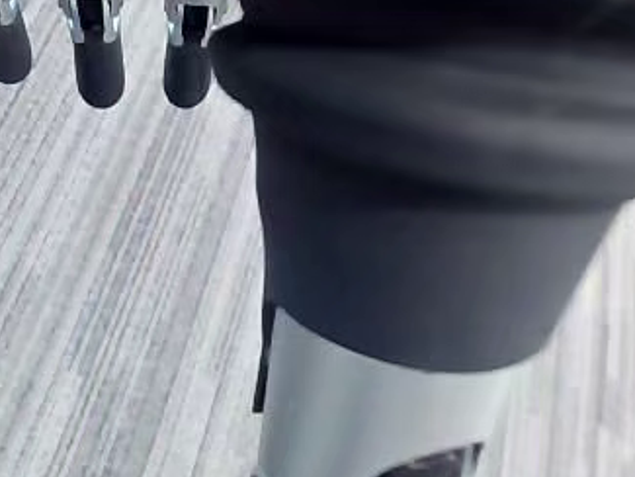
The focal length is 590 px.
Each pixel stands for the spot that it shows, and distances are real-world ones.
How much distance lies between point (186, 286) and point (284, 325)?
0.45m

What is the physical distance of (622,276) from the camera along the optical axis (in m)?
1.04

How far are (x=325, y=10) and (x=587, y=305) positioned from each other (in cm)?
99.0

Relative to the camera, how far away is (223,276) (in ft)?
1.74

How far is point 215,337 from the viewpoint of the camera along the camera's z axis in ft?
1.69

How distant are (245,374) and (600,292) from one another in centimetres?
66.7

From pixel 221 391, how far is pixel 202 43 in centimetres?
41.4

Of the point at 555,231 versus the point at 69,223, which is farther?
the point at 69,223

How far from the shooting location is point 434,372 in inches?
2.63

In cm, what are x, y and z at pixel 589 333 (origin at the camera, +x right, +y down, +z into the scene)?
(38.1, 13.2, 95.1)

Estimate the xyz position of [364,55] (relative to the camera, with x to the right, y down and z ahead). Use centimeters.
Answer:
(0.4, -1.6, 5.3)

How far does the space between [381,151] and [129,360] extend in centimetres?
44.8

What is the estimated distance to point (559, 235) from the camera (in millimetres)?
60

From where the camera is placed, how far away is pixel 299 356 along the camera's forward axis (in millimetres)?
71

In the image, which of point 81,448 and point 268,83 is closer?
point 268,83

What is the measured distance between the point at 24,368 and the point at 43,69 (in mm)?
236

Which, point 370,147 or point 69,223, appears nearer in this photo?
point 370,147

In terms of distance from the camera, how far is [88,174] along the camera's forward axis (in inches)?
17.94

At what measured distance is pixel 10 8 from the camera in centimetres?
12.6

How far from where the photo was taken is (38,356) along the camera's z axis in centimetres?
41.3

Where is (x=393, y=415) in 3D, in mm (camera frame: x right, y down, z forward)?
(8, 19, 69)
